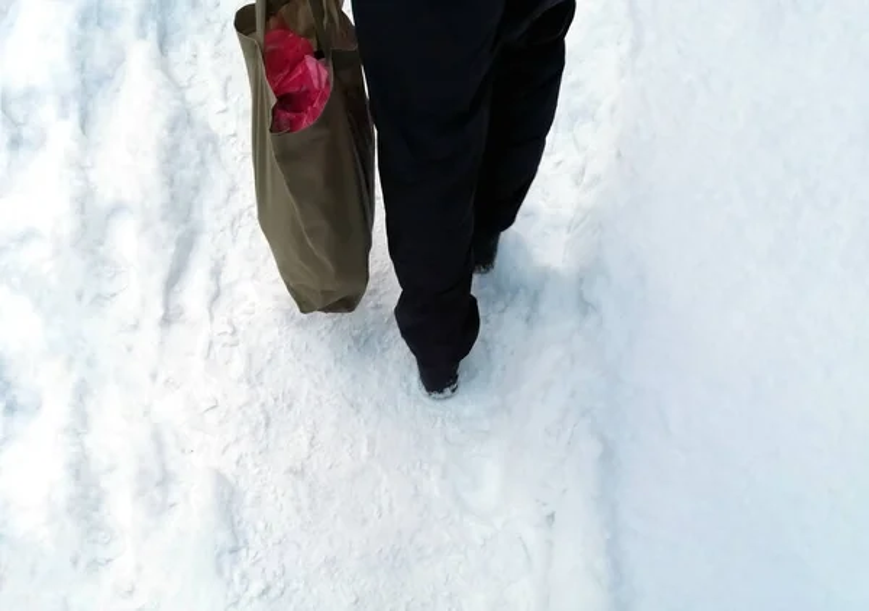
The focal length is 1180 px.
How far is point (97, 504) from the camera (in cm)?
196.3
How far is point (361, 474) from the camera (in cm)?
200.0
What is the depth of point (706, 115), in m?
2.19
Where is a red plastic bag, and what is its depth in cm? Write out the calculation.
Pixel: (294, 78)
Endpoints: (281, 19), (304, 128)
Size in the image = √((304 - 281)² + (128 - 19)²) = 111 px
True size ≈ 16.0 cm
Depth = focal length × true size / size in the image = 1180 × 16.0 / 111 = 170.1 cm
